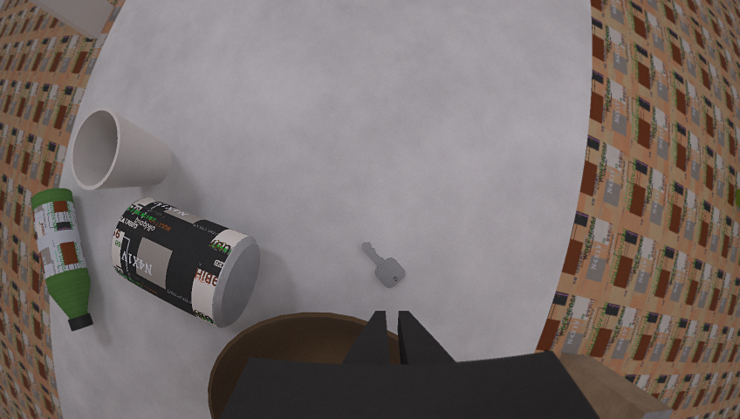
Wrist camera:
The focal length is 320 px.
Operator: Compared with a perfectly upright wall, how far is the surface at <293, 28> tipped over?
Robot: 90°
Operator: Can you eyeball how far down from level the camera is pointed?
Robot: 88°
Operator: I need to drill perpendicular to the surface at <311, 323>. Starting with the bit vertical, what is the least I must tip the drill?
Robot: 51°
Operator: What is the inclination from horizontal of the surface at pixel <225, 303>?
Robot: 89°
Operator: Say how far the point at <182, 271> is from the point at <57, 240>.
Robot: 20.2 cm
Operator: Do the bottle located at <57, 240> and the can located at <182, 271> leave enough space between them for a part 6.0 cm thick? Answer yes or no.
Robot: Yes
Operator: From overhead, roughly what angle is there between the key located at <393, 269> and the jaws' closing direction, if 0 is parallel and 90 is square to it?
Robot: 48°
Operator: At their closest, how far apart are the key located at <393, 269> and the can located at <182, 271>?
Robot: 8.2 cm
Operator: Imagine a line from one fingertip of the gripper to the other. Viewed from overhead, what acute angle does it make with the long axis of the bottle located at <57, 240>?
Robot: 71°
